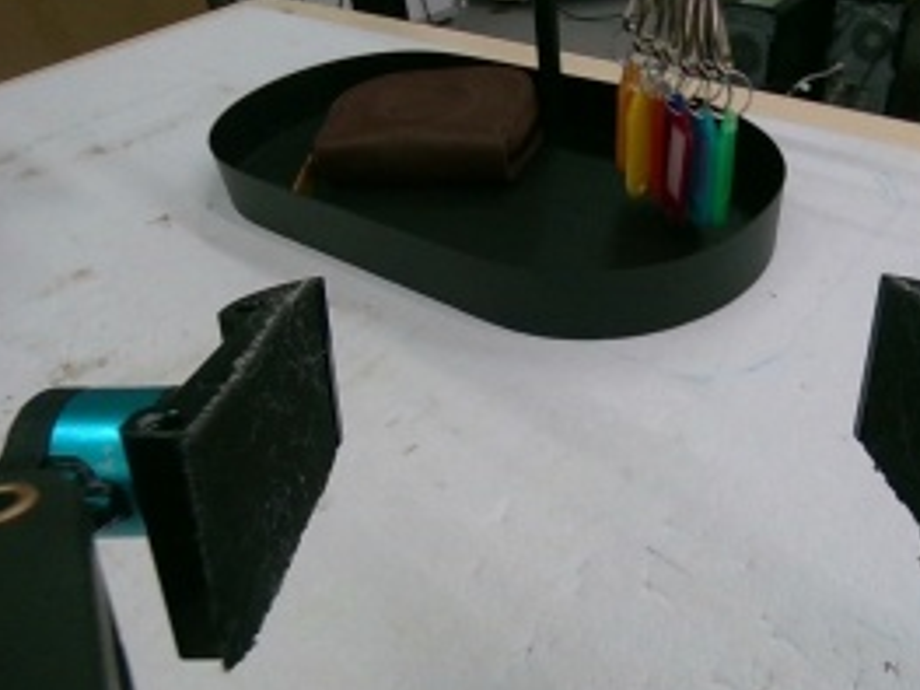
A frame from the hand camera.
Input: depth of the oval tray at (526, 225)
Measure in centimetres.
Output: 34 cm.
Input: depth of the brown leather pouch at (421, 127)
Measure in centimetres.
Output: 37 cm.
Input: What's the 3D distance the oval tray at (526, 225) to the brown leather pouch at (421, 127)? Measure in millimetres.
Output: 77 mm.
